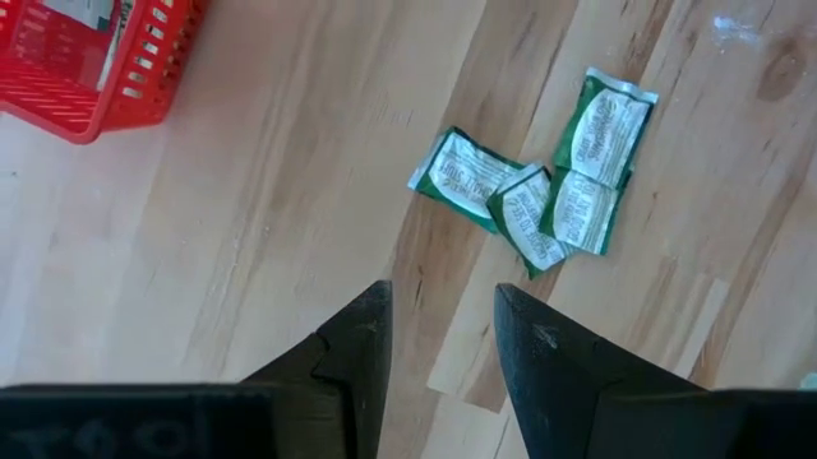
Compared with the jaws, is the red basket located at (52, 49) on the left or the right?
It's left for the red basket located at (52, 49).
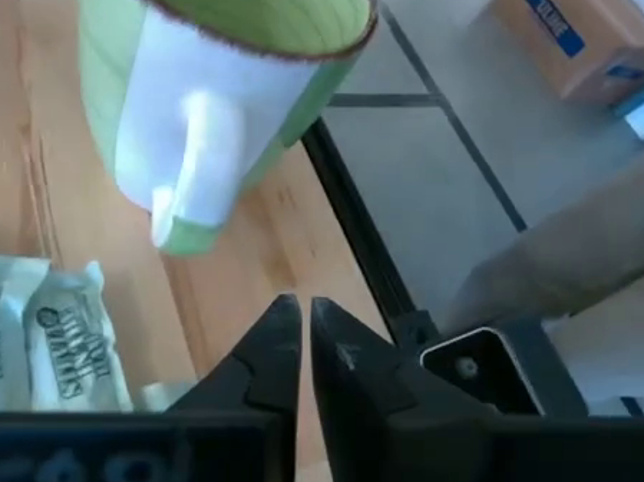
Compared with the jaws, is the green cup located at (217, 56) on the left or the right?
It's left for the green cup located at (217, 56).
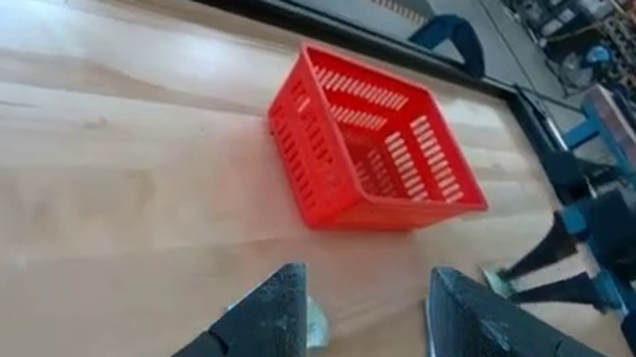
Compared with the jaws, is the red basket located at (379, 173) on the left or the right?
It's right for the red basket located at (379, 173).
